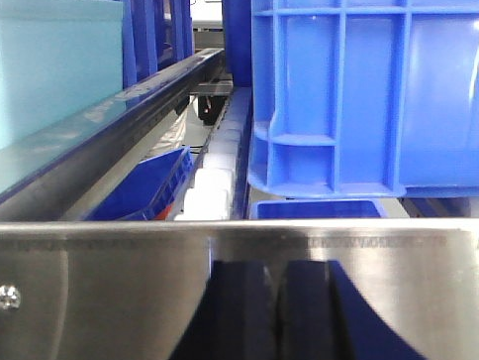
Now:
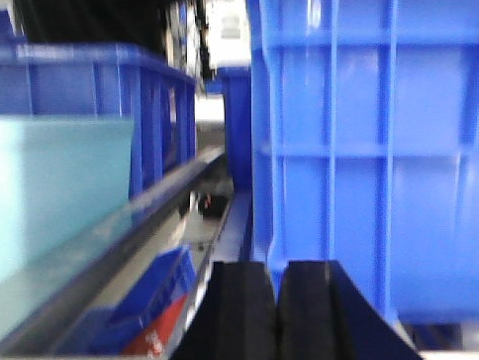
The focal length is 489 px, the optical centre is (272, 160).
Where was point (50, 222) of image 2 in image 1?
[37, 101]
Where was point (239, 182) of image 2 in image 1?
[238, 79]
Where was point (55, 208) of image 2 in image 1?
[41, 87]
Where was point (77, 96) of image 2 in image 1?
out of view
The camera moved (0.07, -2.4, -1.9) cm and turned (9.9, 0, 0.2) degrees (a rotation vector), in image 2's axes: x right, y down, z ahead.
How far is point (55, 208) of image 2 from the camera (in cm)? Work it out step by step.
Same point in image 1: (41, 87)
Lens distortion: small
Corrected for the turn = (41, 87) rotated by (-9.9, 0, -0.2) degrees = (43, 173)
Parallax in y = 173 - 208 = -35 px
Pixels from centre = 173 - 160 = 13 px
Depth = (focal length * move down - pixels from centre * move ahead) / parallax = (489 * (-2.4) - 13 * (-1.9)) / (-35) = (-1173.6 - (-24.7)) / (-35) = -1148.9 / (-35) = 32.8 cm
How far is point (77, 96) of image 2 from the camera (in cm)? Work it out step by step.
Same point in image 1: out of view, so can't triangulate
Estimated depth ~ 50.0 cm
